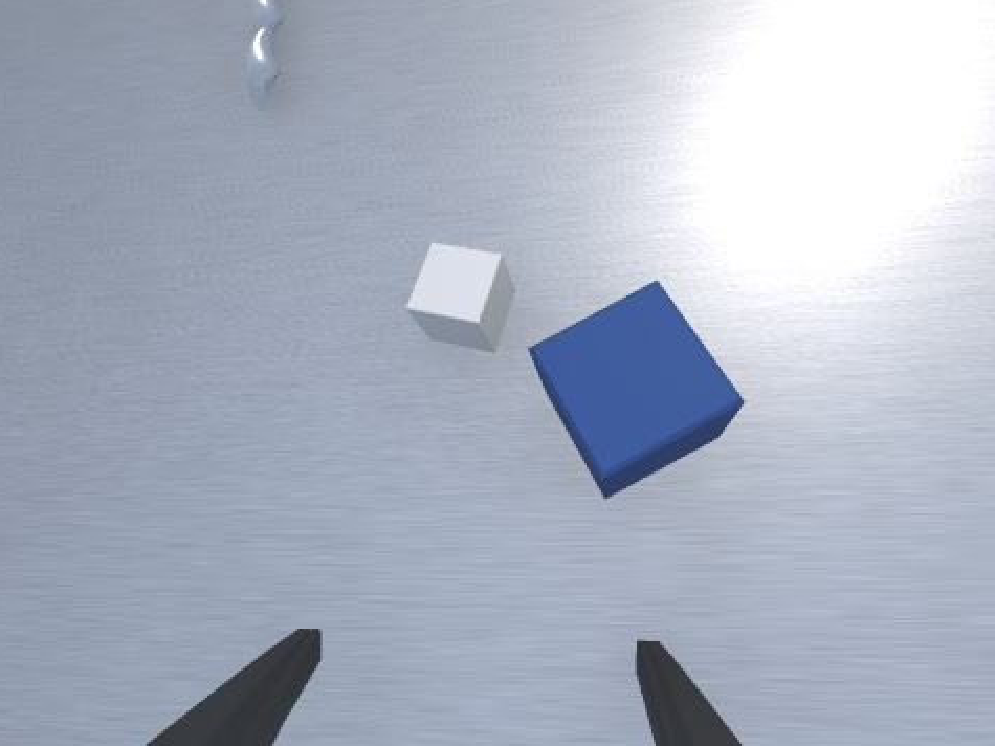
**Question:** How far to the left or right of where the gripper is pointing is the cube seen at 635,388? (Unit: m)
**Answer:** Right 0.030 m.

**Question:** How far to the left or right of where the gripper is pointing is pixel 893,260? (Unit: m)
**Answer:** Right 0.099 m.

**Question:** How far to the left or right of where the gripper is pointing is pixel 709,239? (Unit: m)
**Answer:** Right 0.057 m.

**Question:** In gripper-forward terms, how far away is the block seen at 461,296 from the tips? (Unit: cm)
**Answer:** 2.7 cm.

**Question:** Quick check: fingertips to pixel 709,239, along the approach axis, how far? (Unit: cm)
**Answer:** 4.6 cm.

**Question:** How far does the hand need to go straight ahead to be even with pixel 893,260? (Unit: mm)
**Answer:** 36 mm.

